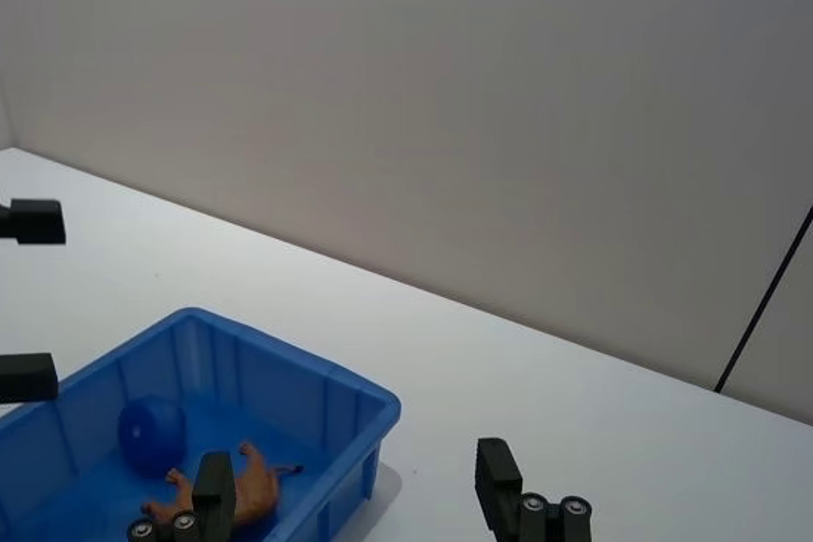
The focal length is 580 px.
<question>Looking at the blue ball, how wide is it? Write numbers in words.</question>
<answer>forty-two millimetres</answer>
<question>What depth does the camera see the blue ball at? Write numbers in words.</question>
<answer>three hundred sixty-one millimetres</answer>
